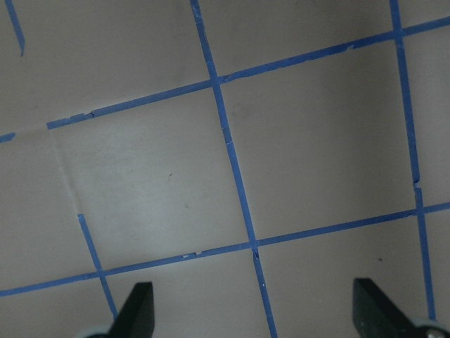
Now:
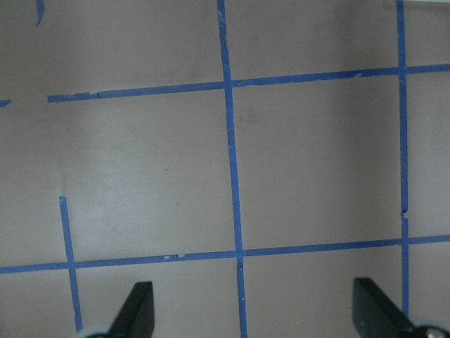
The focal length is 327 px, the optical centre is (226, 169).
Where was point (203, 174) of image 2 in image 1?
[206, 174]
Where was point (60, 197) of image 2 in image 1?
[78, 215]
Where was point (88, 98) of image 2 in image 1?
[83, 118]
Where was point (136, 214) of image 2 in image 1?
[149, 220]
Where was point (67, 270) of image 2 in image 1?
[98, 278]
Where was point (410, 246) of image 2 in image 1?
[426, 215]
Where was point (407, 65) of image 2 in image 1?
[403, 26]
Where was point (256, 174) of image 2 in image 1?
[258, 167]
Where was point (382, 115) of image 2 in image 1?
[381, 86]
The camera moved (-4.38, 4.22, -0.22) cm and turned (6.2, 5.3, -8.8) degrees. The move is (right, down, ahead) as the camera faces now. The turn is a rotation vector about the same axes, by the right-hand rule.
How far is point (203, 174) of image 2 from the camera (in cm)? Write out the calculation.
Match in image 1: (206, 174)
Lens distortion: small
Without the rotation = (206, 174) rotated by (-6.2, -5.3, 8.8) degrees = (172, 204)
Parallax in x = 172 − 203 = -31 px
Pixels from centre = 172 − 226 = -54 px
Depth = (focal length × move right − pixels from centre × move ahead) ÷ parallax = (327 × (-4.38) − (-54) × (-0.22)) ÷ (-31) = (-1432.26 − 11.88) ÷ (-31) = -1444.14 ÷ (-31) = 46.6 cm
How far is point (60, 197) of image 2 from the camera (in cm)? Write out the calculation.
Match in image 1: (78, 215)
Lens distortion: small
Without the rotation = (78, 215) rotated by (-6.2, -5.3, 8.8) degrees = (28, 227)
Parallax in x = 28 − 60 = -32 px
Pixels from centre = 28 − 226 = -198 px
Depth = (focal length × move right − pixels from centre × move ahead) ÷ parallax = (327 × (-4.38) − (-198) × (-0.22)) ÷ (-32) = (-1432.26 − 43.56) ÷ (-32) = -1475.82 ÷ (-32) = 46.1 cm
